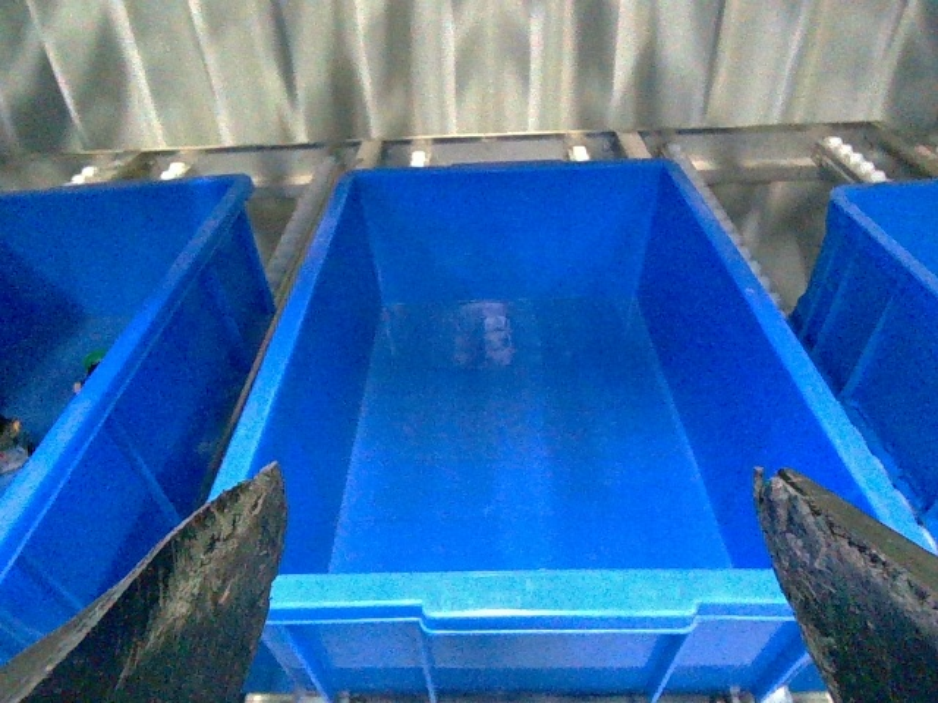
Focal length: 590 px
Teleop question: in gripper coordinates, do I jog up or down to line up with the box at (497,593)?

Down.

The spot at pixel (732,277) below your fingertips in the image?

No.

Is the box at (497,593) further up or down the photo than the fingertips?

Down.

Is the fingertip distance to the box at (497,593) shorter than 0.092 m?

No.

